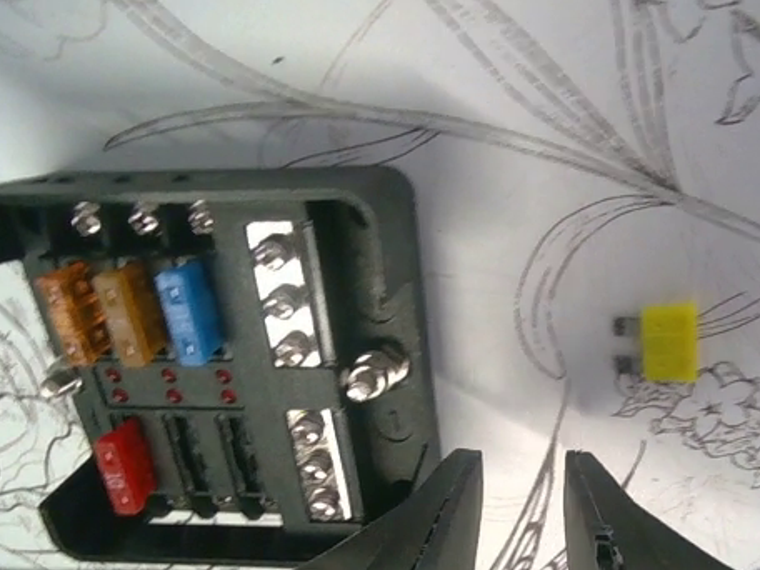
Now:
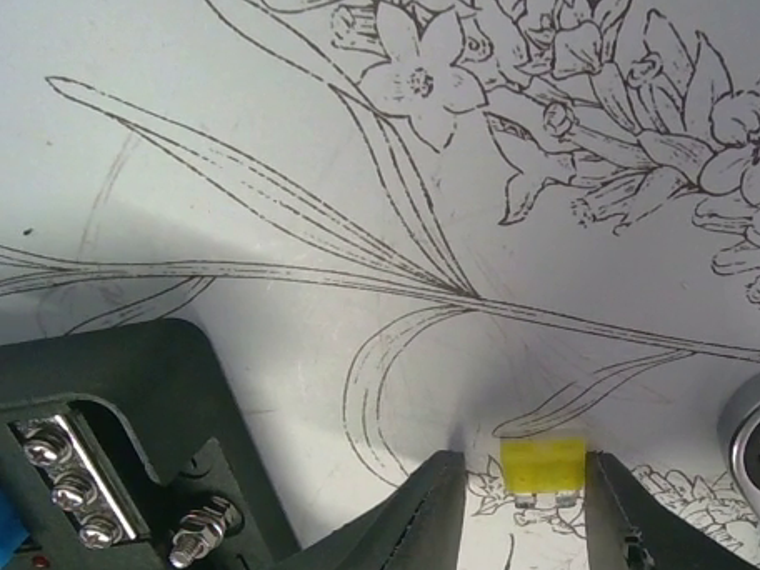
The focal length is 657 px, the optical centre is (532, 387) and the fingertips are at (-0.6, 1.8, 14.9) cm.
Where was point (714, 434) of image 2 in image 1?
out of view
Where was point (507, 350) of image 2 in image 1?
[691, 250]
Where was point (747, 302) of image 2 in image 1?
out of view
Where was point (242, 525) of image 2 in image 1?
[405, 382]
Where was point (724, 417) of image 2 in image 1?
out of view
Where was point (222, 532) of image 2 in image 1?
[390, 381]
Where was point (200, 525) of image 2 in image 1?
[378, 367]
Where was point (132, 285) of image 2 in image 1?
[359, 128]
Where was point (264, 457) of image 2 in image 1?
[430, 323]
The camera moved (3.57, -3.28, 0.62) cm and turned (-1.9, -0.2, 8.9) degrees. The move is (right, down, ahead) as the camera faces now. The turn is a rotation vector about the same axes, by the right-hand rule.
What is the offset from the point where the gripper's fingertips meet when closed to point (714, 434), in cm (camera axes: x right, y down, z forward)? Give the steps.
In image 1: out of view, so can't triangulate
Depth by eye ≈ 14.9 cm
Right of the camera = (x - centre x) * depth / focal length = (714 - 532) * 14.9 / 657 = 4.1 cm
Down from the camera = (y - centre y) * depth / focal length = (434 - 387) * 14.9 / 657 = 1.1 cm
Offset = (right, down, depth) - fingertips = (4.1, 1.1, 14.9) - (-0.6, 1.8, 14.9) = (4.7, -0.7, 0.0) cm
If I closed now, would that point be between the fingertips? maybe
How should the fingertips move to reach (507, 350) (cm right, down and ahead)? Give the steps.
In image 1: (691, 250)
Lens distortion: small
With the camera's turn undone = (691, 250) rotated by (1.9, 0.2, -8.9) degrees = (670, 204)
Disparity in x = 670 - 507 = 163 px
Pixels from centre = 670 - 532 = 138 px
Depth = (focal length * move right - pixels from centre * move ahead) / disparity = (657 * 3.57 - 138 * 0.62) / 163 = (2345.49 - 85.56) / 163 = 2259.93 / 163 = 13.9 cm
Right of the camera = (x - centre x) * depth / focal length = (507 - 532) * 13.9 / 657 = -0.5 cm
Down from the camera = (y - centre y) * depth / focal length = (350 - 387) * 13.9 / 657 = -0.8 cm
Offset = (right, down, depth) - fingertips = (-0.5, -0.8, 13.9) - (-0.6, 1.8, 14.9) = (0.1, -2.6, -1.0) cm
If I closed now, would that point be between the fingertips? no
